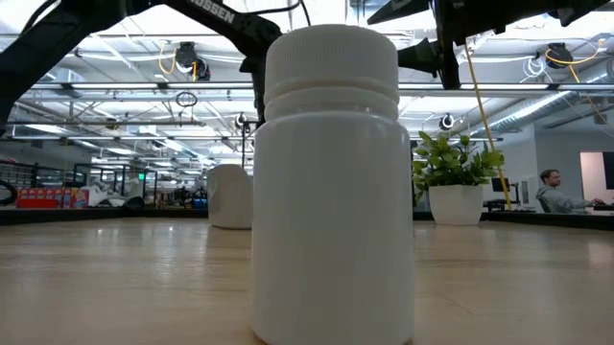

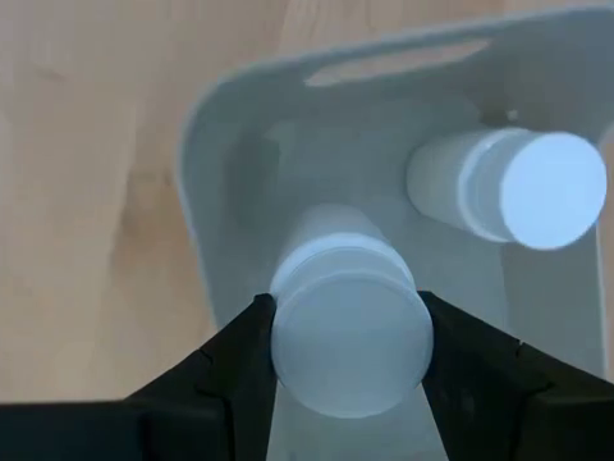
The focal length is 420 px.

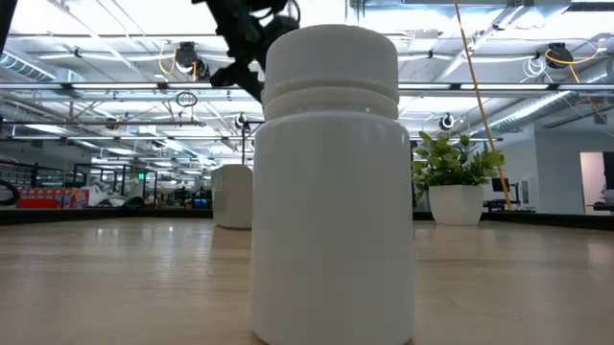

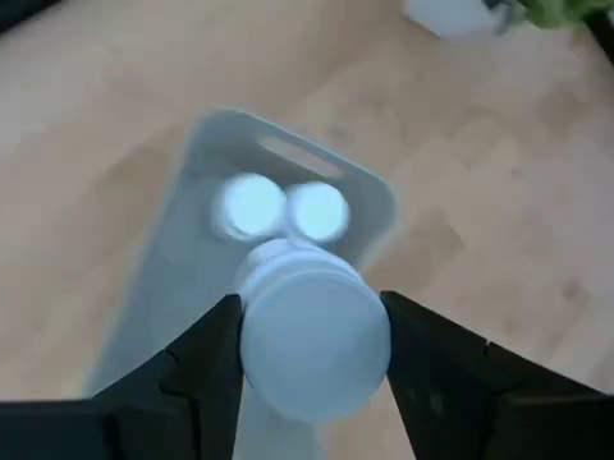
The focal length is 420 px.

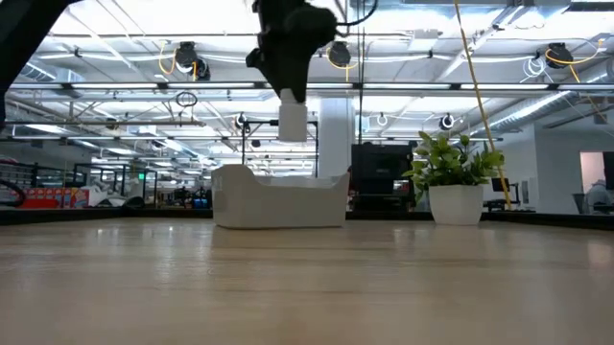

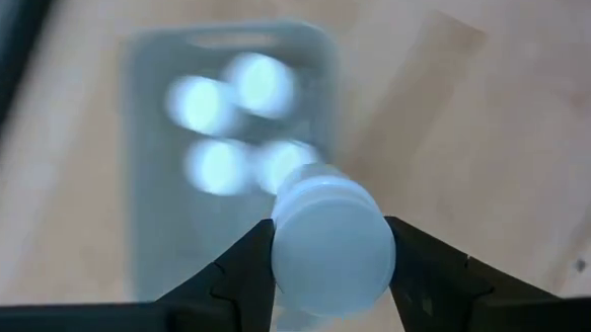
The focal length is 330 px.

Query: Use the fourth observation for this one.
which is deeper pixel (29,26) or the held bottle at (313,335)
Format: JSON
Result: {"result": "pixel (29,26)"}
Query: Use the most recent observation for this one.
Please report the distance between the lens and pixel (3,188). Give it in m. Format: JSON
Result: {"result_m": 0.304}
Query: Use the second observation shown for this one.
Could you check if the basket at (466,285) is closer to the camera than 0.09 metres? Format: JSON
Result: {"result": false}
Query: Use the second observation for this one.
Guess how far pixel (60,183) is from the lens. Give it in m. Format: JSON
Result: {"result_m": 0.165}
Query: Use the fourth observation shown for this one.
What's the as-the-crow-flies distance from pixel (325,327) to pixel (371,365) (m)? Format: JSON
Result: {"result_m": 0.015}
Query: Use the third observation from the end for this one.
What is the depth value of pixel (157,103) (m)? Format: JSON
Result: {"result_m": 0.290}
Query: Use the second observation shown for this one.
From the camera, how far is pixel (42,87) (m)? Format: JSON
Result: {"result_m": 0.158}
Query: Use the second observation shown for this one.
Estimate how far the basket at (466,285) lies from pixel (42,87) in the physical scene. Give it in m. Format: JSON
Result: {"result_m": 0.202}
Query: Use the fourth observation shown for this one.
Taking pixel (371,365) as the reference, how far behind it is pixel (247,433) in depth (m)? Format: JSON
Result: {"result_m": 0.199}
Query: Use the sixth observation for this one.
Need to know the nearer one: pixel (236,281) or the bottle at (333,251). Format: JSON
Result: {"result": "pixel (236,281)"}
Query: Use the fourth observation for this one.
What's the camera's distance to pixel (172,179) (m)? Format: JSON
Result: {"result_m": 0.287}
